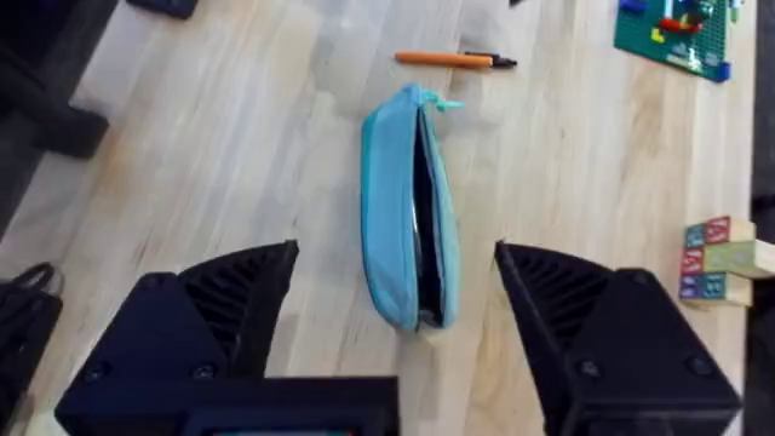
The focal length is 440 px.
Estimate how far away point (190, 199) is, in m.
0.427
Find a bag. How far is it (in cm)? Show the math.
Position in the image: (409, 244)
Edge pixels: (409, 330), (411, 85)
Apparent span = √((411 − 409)² + (330 − 85)²) = 245 px
True span ≈ 22.3 cm
Distance = focal length × true span / apparent span = 440 × 22.3 / 245 = 40.0 cm
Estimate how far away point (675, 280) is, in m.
0.507
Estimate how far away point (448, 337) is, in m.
0.444
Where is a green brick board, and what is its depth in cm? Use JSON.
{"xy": [704, 42], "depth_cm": 58.7}
